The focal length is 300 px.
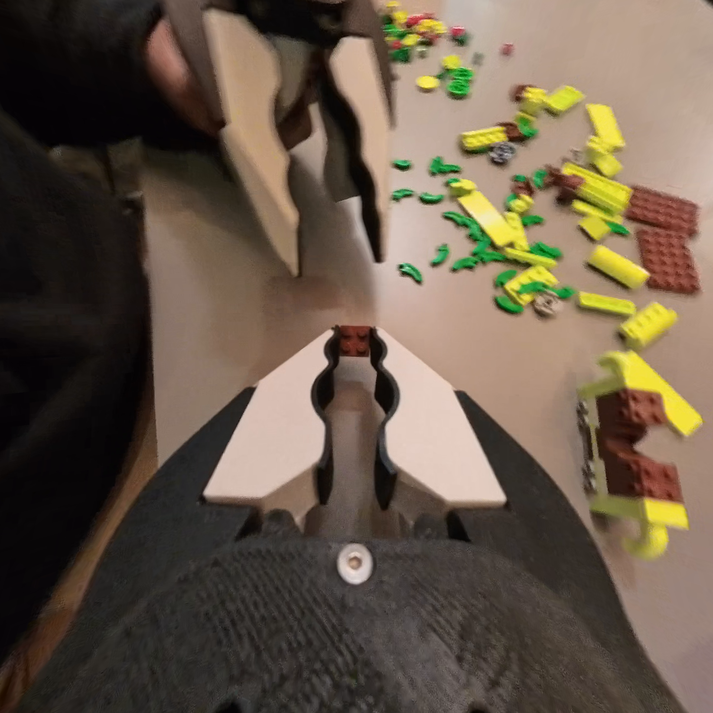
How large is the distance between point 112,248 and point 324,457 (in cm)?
19.6

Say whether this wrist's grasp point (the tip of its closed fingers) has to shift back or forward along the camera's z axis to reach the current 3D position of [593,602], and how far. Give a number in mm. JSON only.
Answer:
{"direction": "back", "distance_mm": 104}

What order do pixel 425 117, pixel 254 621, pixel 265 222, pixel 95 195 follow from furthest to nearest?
pixel 425 117 → pixel 95 195 → pixel 265 222 → pixel 254 621

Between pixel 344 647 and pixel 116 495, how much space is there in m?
0.20

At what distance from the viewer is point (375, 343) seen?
124mm

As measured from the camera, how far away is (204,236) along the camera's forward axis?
20.6 cm

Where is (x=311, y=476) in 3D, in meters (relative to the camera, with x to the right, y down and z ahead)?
(-0.010, 0.028, 0.069)

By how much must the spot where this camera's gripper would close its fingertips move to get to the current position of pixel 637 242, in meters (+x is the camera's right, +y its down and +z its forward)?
(0.198, -0.066, 0.058)

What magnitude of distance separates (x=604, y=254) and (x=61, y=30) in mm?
367

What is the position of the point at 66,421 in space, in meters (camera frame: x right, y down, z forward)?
(-0.134, 0.030, 0.139)

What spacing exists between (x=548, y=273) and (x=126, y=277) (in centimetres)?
26.4

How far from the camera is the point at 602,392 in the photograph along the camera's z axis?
0.15 metres

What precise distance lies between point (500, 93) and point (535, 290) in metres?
0.20

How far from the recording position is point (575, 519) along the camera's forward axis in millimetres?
60

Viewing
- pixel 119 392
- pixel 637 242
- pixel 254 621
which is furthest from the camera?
pixel 637 242

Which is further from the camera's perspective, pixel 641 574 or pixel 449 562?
pixel 641 574

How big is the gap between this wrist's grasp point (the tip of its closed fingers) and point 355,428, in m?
0.06

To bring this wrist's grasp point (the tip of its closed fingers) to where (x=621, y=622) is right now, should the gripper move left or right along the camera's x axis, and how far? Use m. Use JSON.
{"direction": "right", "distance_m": 0.042}

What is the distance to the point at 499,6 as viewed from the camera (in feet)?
1.01

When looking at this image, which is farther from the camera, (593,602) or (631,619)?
(631,619)

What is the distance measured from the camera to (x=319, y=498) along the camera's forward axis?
0.246 feet

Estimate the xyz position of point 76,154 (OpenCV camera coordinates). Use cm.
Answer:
(-71.2, -51.4, 76.1)

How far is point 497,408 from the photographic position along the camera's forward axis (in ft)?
0.56

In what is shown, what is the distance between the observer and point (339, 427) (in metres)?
0.16

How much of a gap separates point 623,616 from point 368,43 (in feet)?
0.72

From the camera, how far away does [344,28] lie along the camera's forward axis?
139mm

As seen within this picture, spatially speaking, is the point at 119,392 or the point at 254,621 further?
the point at 119,392
